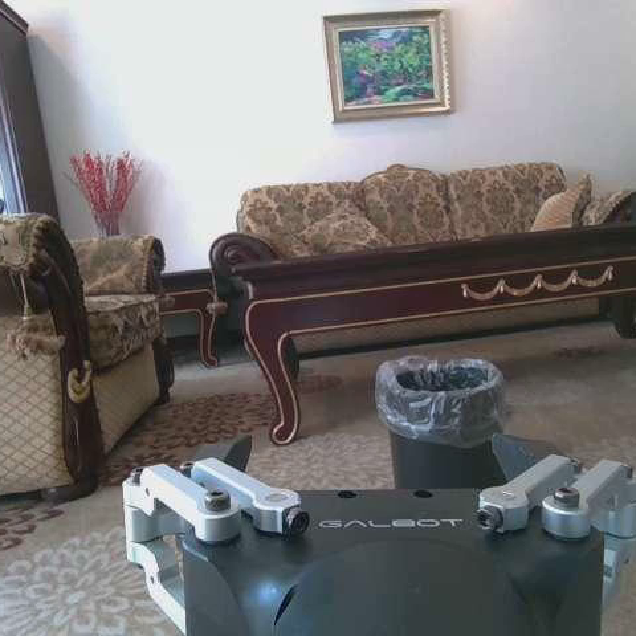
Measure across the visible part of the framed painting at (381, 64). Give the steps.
Actual span ≈ 81.2 cm
Edge pixels: (327, 69), (450, 60)
Span in pixels = sqrt((450 - 327)^2 + (69 - 60)^2) = 123 px
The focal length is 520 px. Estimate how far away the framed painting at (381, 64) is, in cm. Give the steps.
Distance = focal length * actual span / span in pixels = 520 * 81.2 / 123 = 343.3 cm
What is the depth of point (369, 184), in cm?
325.4
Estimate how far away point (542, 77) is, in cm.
351.7
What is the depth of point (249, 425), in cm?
167.7
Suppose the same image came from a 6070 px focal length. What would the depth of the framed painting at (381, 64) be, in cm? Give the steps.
Distance = focal length * actual span / span in pixels = 6070 * 81.2 / 123 = 4007.2 cm
